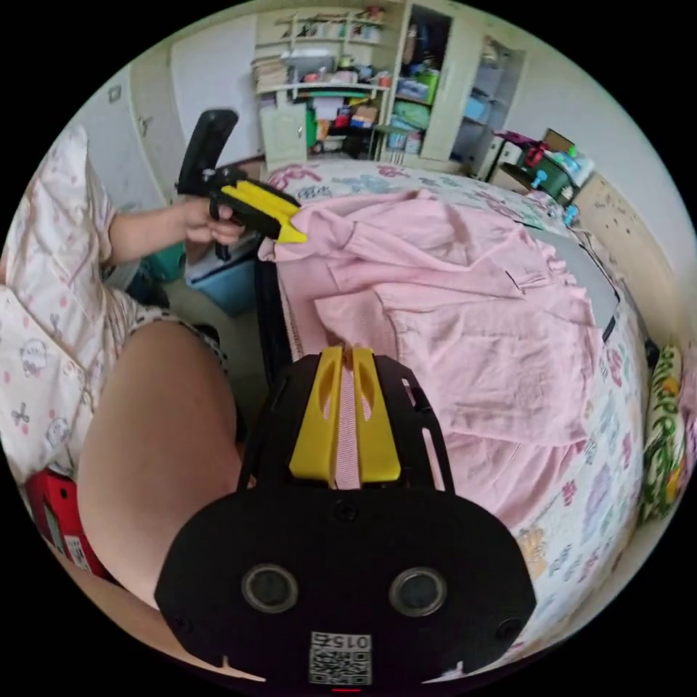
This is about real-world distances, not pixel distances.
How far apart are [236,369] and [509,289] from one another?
1006 millimetres

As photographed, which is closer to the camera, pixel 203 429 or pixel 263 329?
pixel 203 429

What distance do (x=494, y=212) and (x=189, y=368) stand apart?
962mm

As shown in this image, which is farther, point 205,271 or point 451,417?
point 205,271

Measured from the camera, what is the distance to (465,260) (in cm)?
30.3

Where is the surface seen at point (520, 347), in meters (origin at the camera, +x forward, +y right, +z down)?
(0.240, 0.256, -0.011)

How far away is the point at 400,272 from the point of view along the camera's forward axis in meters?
0.280

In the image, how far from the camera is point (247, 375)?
858mm

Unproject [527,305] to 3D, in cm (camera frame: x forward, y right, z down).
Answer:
(26.9, 31.3, -8.6)

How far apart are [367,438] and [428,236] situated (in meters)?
0.382

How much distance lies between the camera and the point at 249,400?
0.822m

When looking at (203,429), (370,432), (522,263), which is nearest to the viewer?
(370,432)

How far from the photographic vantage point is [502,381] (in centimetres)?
22.8

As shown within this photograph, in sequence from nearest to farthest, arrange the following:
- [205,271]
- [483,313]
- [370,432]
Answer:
[370,432], [483,313], [205,271]

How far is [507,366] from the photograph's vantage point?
235 millimetres

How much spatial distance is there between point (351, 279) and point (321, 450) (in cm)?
25.7

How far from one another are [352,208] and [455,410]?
0.439 metres

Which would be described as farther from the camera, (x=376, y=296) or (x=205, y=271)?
(x=205, y=271)

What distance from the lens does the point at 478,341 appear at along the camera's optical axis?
24.7 cm

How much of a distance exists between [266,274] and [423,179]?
691mm

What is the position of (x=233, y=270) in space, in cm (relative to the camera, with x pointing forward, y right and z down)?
(64.6, -42.3, -30.9)

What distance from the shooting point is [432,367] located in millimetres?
234

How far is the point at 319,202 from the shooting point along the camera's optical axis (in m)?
0.393
